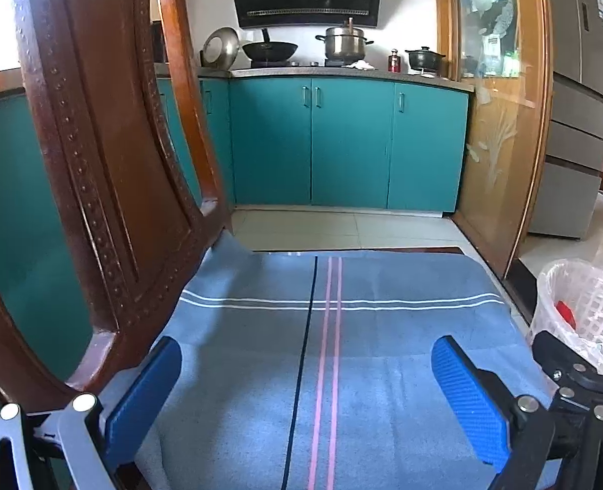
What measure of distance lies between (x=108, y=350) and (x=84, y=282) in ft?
0.177

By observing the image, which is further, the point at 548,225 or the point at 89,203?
the point at 548,225

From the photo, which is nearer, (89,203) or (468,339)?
(89,203)

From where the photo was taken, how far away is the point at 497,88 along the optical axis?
3.543ft

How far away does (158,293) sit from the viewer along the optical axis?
0.262 m

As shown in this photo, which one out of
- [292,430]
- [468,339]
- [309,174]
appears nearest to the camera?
[292,430]

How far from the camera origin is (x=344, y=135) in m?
1.490

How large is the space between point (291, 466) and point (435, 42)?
2.254m

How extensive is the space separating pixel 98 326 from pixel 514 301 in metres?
1.283

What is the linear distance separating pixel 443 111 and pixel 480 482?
5.315 ft

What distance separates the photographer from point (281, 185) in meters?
1.640

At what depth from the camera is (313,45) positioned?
1614 mm

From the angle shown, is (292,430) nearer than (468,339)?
Yes

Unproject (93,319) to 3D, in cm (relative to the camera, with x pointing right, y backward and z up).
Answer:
(-16.2, -19.5, -5.7)

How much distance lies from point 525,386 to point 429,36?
83.81 inches

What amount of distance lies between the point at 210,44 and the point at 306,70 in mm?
674

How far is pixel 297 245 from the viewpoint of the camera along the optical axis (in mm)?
1385

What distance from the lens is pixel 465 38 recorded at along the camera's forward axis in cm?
130.6

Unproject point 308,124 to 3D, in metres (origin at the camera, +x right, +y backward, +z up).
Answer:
(0.035, -1.476, 0.609)

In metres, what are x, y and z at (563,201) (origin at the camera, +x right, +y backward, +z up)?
(1.551, -1.323, 0.272)

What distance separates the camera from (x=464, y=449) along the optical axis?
0.186 meters

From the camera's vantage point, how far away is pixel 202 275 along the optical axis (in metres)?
0.416

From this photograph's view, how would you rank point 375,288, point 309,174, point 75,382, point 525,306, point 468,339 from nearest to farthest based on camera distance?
point 75,382 → point 468,339 → point 375,288 → point 525,306 → point 309,174
